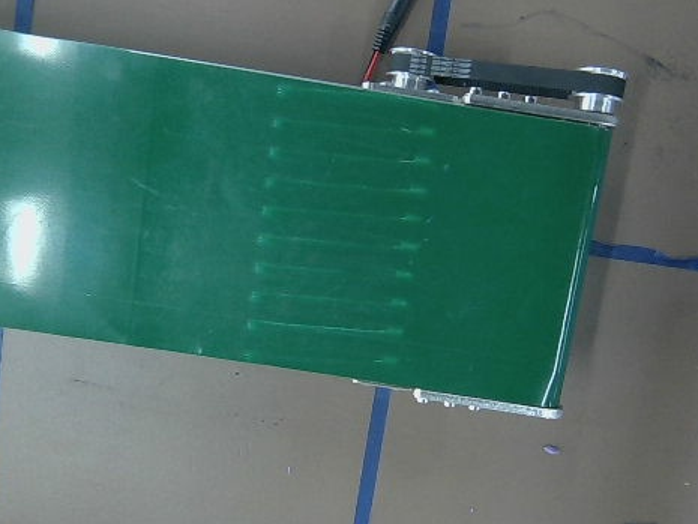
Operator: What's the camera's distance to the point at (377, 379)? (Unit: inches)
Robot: 14.2
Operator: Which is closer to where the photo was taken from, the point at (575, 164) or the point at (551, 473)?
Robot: point at (575, 164)
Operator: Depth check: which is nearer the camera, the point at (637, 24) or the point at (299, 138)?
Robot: point at (299, 138)
